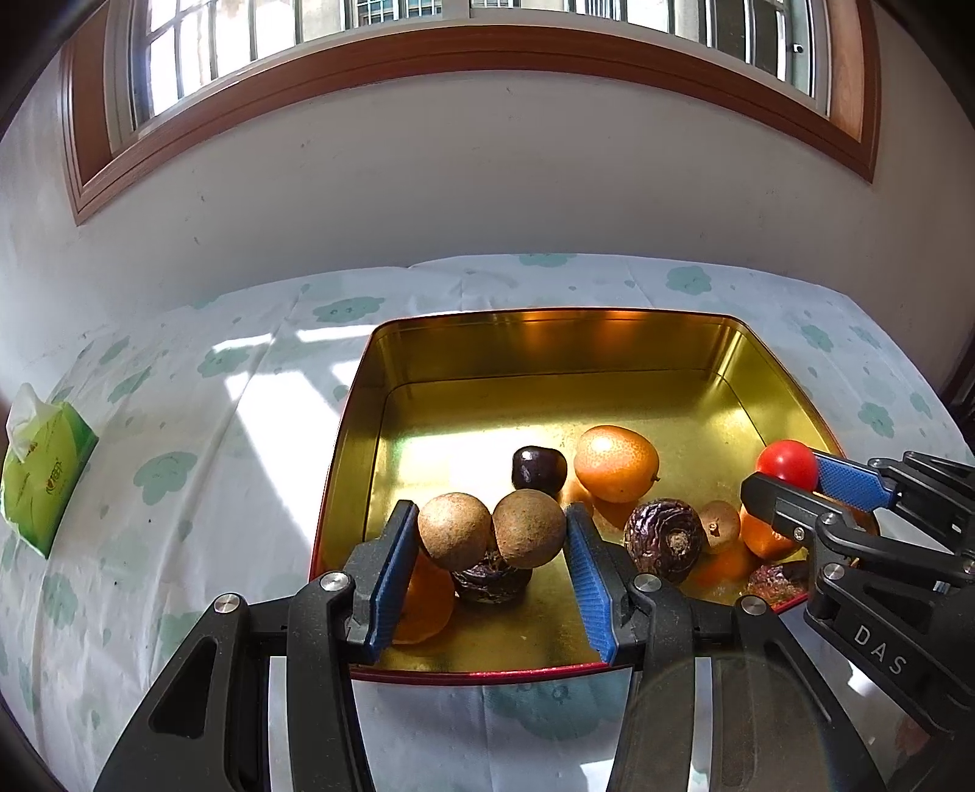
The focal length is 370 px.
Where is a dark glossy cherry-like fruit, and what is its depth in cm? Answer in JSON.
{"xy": [537, 467], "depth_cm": 16.6}
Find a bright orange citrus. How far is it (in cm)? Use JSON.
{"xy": [615, 463], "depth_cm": 15.6}
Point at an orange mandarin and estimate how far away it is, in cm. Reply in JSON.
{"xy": [424, 602], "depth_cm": 12.1}
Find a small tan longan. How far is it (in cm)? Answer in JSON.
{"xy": [719, 527], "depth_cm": 13.9}
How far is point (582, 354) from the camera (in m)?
0.229
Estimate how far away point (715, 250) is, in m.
0.480
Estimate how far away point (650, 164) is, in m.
0.396
